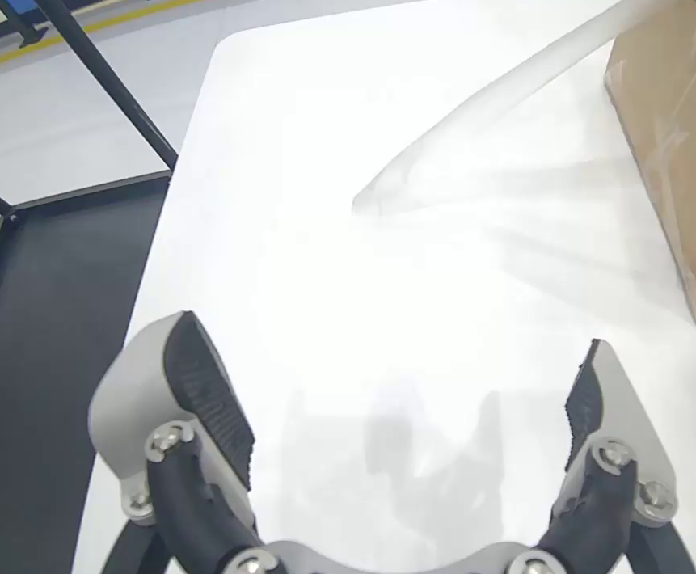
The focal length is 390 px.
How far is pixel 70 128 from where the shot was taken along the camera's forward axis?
5.549ft

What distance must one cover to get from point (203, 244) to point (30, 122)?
2048mm

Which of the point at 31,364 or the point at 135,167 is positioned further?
the point at 135,167

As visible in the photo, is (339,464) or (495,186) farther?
(495,186)

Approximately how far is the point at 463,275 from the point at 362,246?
0.255 ft

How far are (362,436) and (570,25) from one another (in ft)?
1.411

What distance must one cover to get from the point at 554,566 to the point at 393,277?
0.223 m

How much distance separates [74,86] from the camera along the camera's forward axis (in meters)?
1.880

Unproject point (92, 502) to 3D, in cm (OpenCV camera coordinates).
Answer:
(-16.5, 13.8, 24.7)

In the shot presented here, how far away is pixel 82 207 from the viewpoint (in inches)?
28.74

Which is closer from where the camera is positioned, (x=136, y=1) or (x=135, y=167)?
(x=135, y=167)

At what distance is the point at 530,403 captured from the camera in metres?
0.205

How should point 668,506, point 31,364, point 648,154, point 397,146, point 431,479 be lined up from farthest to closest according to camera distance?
point 31,364, point 397,146, point 648,154, point 431,479, point 668,506

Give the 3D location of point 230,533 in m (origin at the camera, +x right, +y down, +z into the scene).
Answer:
(-0.022, 0.046, 0.070)

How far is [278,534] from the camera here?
0.675ft

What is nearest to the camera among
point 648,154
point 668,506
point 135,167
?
point 668,506

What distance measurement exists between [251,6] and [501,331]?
225.8cm

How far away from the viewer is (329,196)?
1.063 feet

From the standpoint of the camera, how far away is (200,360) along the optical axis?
0.355ft

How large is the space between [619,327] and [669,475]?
16.9 cm

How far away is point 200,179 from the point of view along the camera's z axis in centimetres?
37.4

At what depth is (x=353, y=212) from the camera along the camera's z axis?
0.309 m

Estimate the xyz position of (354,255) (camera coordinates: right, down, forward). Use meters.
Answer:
(0.005, -0.023, 0.289)
